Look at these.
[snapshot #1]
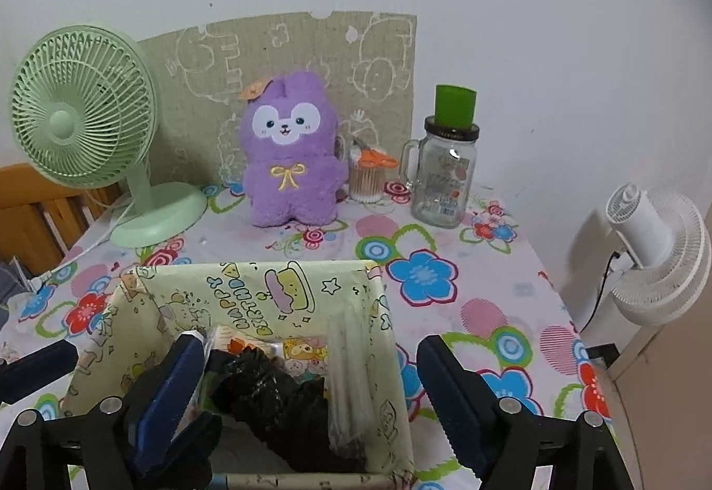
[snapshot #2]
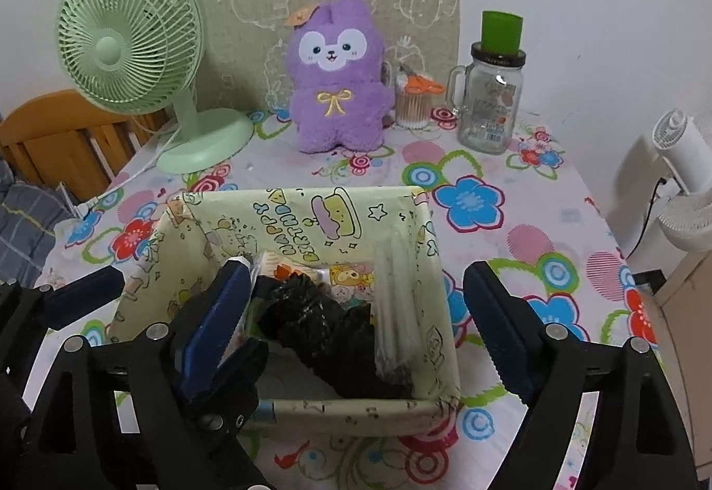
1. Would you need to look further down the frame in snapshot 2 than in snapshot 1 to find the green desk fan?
no
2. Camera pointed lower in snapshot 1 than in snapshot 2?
no
